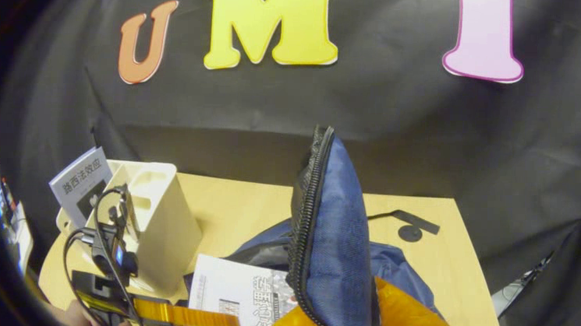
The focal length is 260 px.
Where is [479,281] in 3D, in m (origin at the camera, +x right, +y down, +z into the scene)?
(0.368, 0.272, 0.361)

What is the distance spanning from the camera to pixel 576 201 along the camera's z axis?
0.395 m

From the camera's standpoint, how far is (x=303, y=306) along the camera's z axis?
0.273 feet

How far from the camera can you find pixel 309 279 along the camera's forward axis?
0.090m

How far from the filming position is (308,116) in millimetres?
609

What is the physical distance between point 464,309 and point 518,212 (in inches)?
17.32

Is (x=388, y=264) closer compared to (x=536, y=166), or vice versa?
(x=388, y=264)

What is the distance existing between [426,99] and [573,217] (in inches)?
27.04

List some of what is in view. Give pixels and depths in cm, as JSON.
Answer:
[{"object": "cream bookshelf", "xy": [164, 226], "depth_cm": 42.5}, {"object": "table", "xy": [441, 273], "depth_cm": 40.5}, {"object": "schoolbag", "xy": [339, 242], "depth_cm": 9.9}]

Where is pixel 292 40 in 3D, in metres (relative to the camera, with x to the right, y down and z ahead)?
(-0.015, -0.321, 0.534)

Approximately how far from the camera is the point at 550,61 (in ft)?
1.010

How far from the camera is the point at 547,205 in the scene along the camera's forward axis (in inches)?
18.04

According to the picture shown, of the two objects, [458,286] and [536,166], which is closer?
[458,286]

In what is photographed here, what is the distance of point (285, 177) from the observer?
0.730 metres

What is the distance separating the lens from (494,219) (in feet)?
1.850

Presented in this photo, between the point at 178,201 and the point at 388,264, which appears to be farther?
the point at 178,201

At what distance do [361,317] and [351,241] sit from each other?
37mm

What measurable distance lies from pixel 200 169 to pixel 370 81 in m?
0.608
